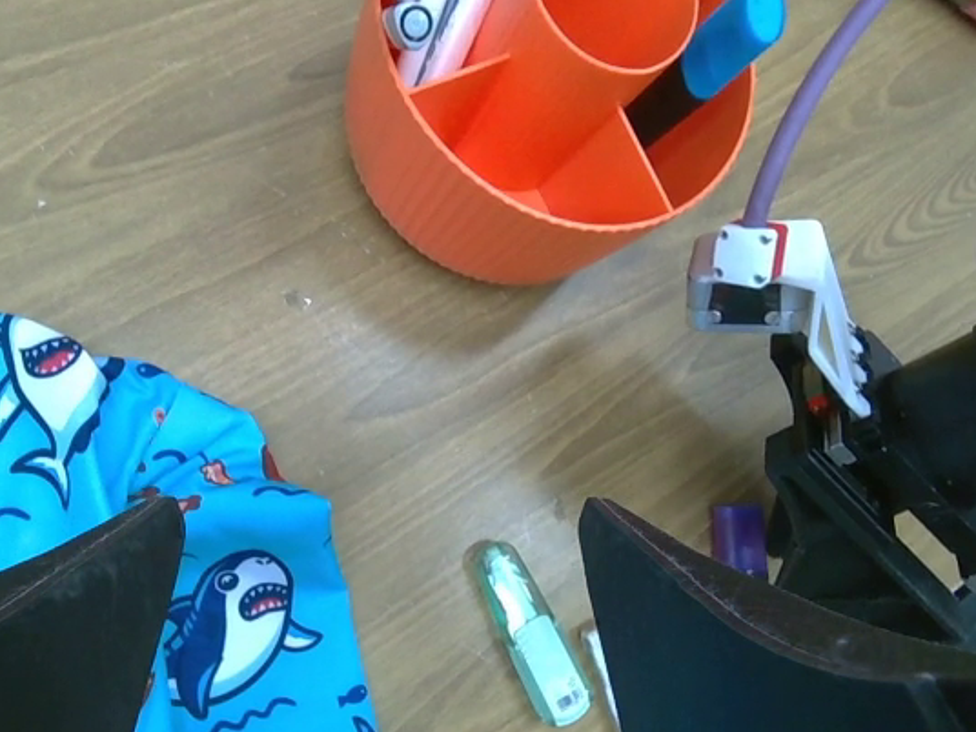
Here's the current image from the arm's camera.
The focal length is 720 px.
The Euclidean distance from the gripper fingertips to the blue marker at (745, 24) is 20 cm.
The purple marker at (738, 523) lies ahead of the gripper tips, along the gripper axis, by 10 cm.
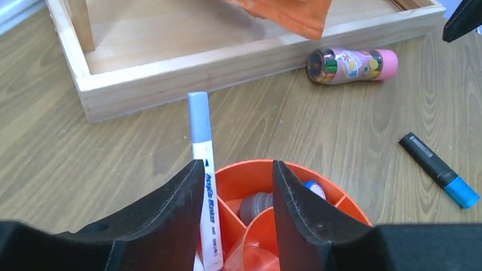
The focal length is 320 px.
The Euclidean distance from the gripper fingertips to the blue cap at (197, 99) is 7 cm.
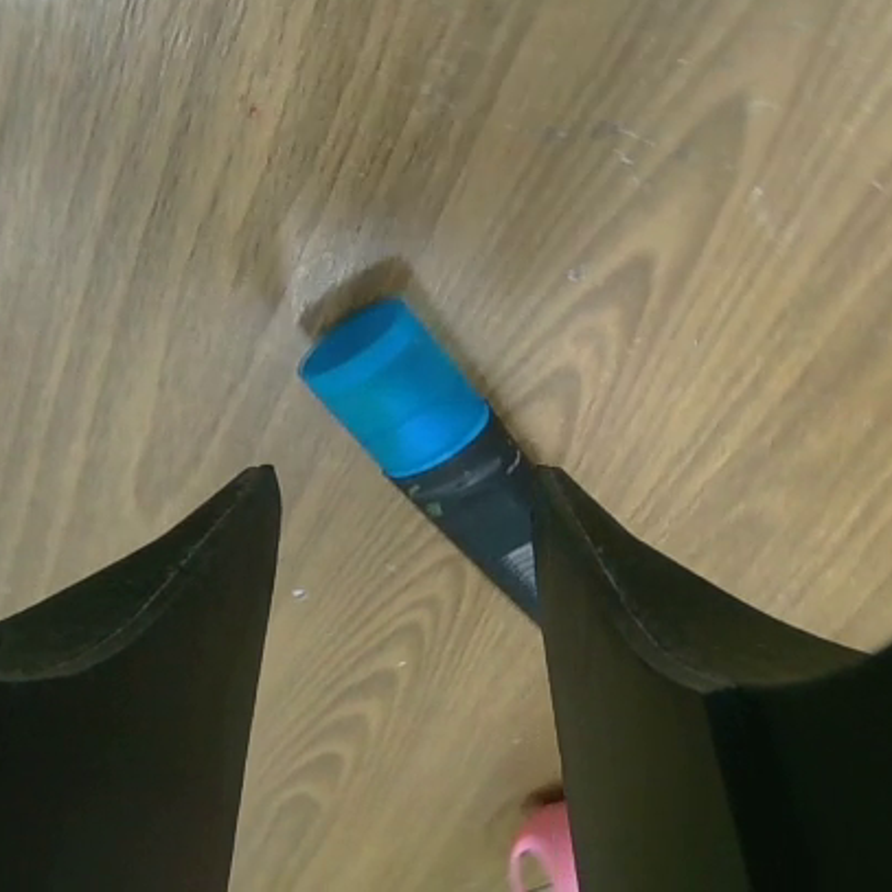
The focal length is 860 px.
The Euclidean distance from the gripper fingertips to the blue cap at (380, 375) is 3 cm.
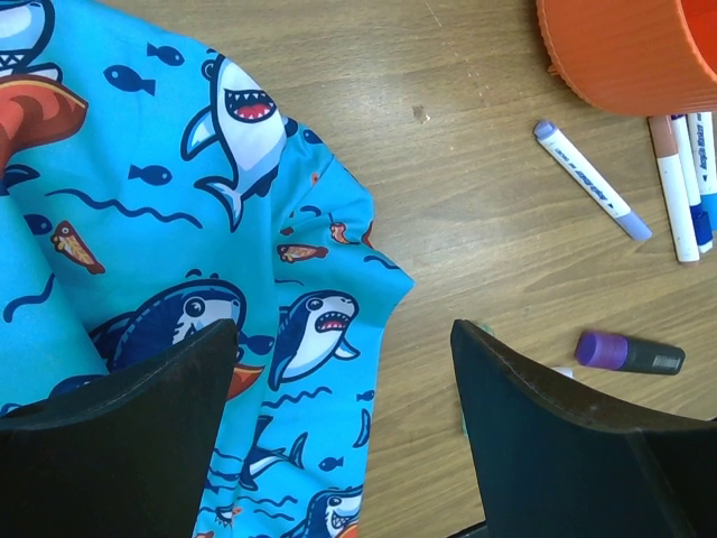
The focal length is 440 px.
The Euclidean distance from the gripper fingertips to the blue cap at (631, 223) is 25 cm.
